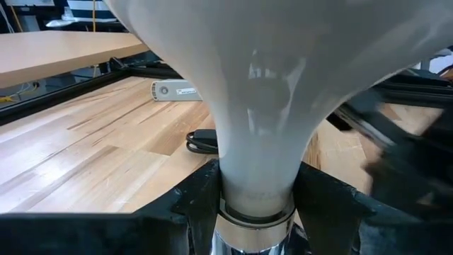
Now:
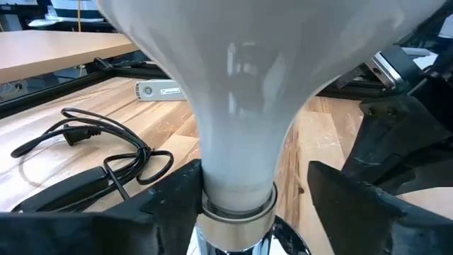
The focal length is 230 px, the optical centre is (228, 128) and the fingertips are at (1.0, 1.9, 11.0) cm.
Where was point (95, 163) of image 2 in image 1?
[116, 163]
